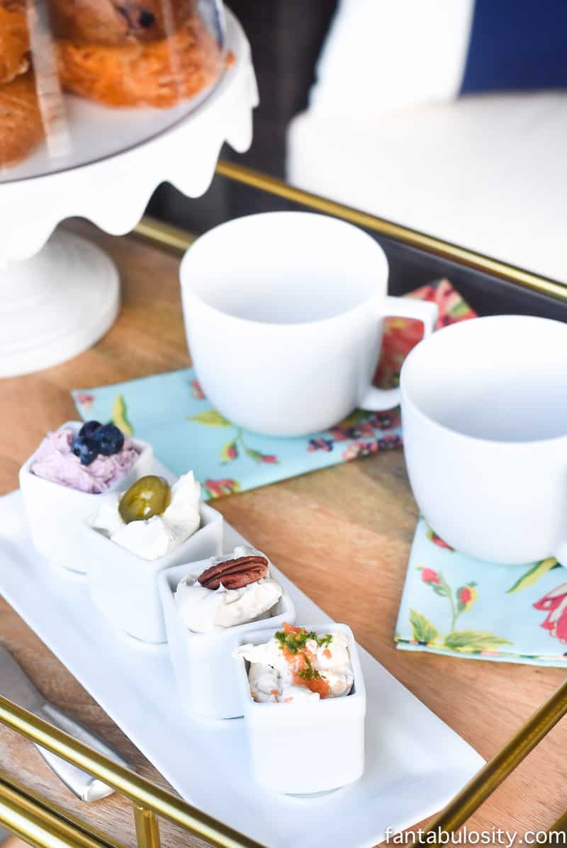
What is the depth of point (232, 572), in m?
0.986
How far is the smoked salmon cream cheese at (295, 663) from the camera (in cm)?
95.8
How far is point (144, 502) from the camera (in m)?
1.023
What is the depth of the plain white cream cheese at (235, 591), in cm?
97.8
